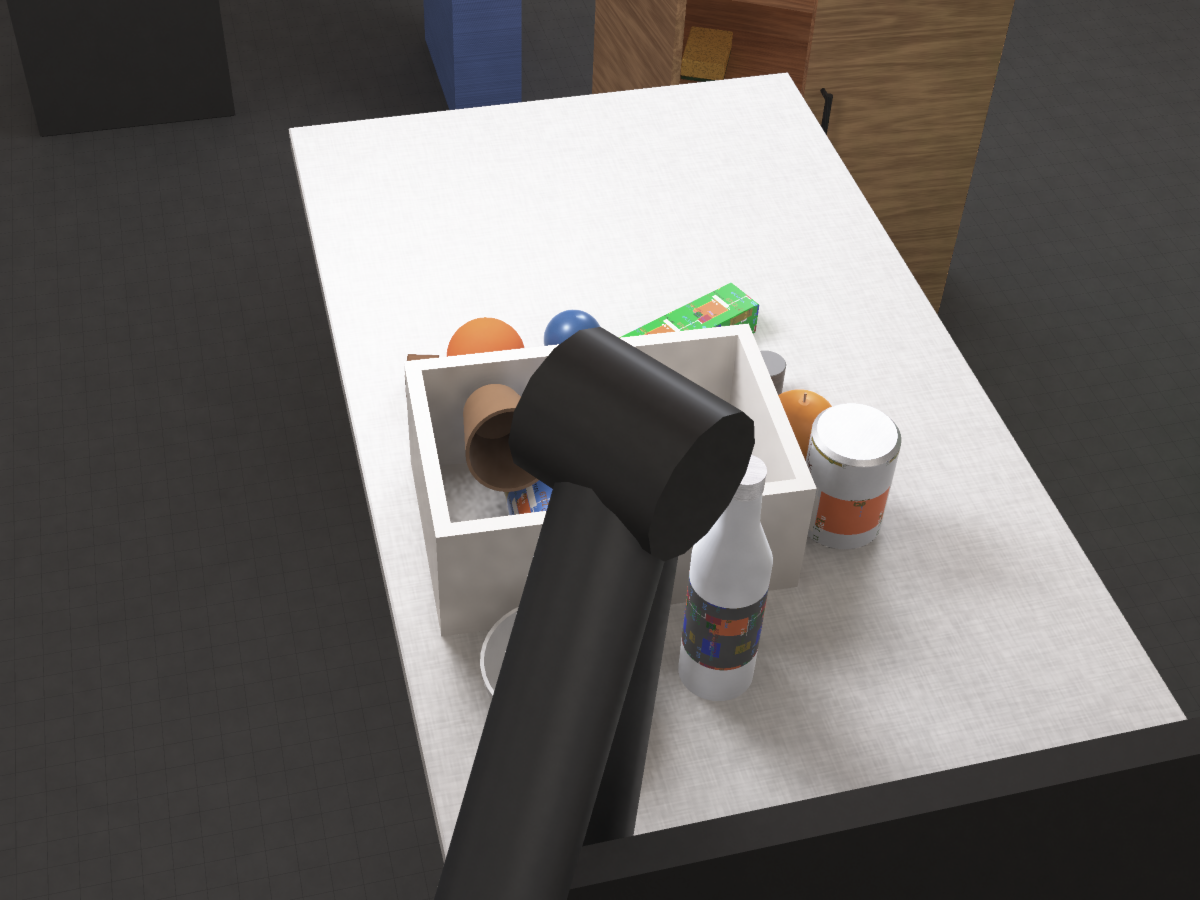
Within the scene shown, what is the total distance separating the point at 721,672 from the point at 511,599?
0.18 meters

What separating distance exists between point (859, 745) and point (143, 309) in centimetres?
205.0

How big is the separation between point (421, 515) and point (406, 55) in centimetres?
241.7

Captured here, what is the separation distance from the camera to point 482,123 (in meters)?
1.80

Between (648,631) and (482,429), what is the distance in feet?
2.11

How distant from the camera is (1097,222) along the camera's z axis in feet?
10.59

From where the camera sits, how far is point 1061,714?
4.127 ft

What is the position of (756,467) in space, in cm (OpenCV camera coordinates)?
(10.9, 1.2, 111.3)

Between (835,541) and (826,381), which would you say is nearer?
(835,541)

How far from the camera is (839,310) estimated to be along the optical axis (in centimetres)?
159.5

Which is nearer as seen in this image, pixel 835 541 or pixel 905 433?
pixel 835 541

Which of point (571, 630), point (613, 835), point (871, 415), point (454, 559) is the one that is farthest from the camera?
point (871, 415)

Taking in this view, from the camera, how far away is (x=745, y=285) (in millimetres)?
1618

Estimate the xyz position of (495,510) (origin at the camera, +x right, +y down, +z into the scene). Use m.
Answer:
(-0.090, 0.052, 1.384)

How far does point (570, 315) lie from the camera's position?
1488 millimetres

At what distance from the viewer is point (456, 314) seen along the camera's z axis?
5.148ft

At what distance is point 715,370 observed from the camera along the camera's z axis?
4.612 ft
